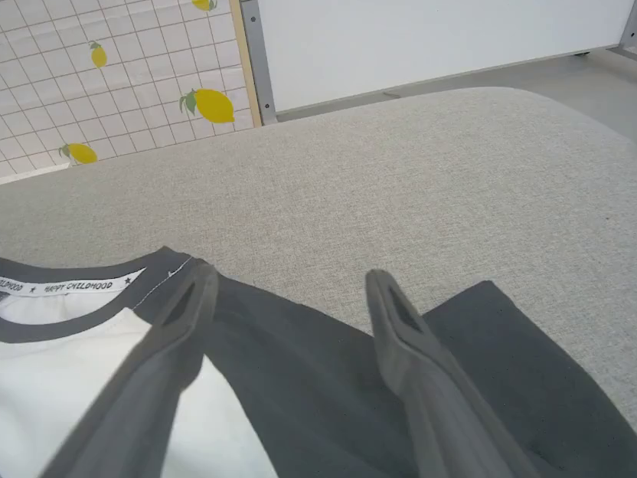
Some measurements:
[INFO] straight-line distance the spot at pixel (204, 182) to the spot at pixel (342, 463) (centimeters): 24.9
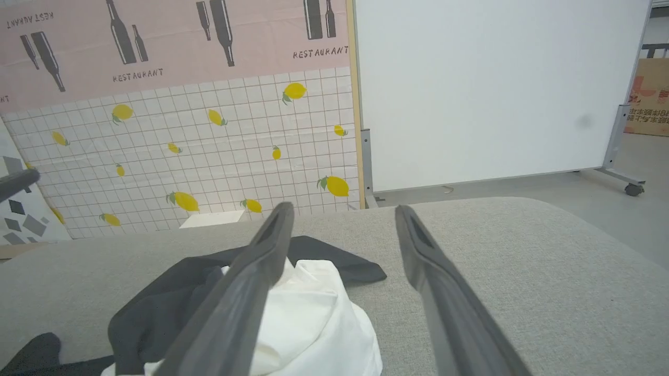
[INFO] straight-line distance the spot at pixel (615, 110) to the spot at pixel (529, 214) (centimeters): 115.2
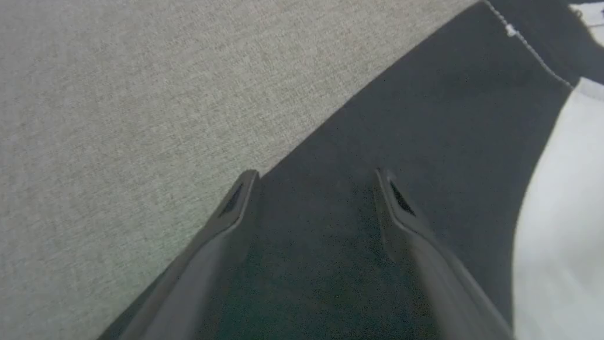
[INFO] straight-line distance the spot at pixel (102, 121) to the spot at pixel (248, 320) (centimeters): 10.6
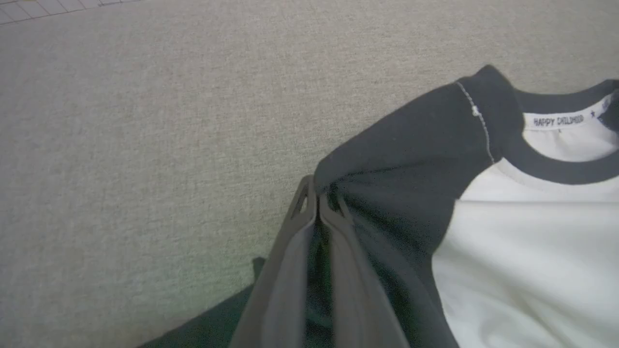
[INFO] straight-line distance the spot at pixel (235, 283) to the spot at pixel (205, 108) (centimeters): 10.3
